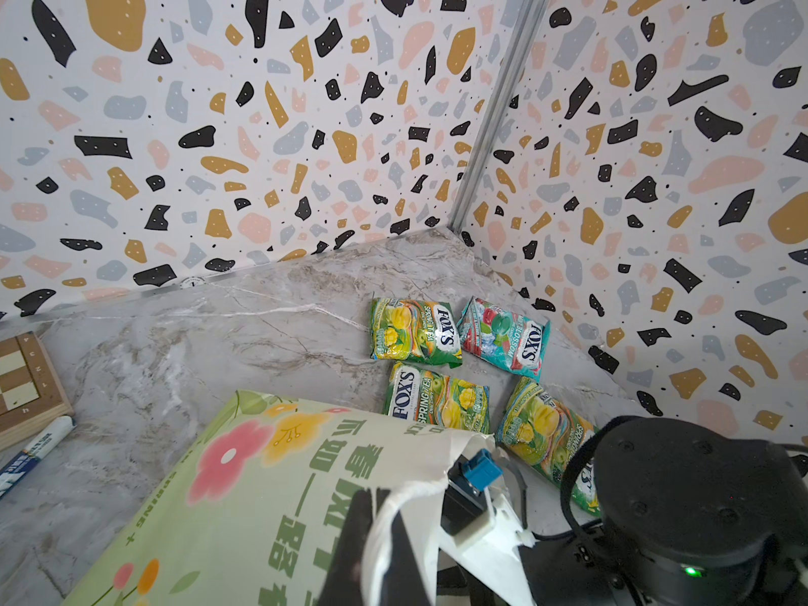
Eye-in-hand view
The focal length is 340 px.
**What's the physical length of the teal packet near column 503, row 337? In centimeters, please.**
~14.3 centimeters

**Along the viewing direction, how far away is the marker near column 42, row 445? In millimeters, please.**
~350 millimeters

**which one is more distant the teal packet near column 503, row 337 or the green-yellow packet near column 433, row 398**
the teal packet

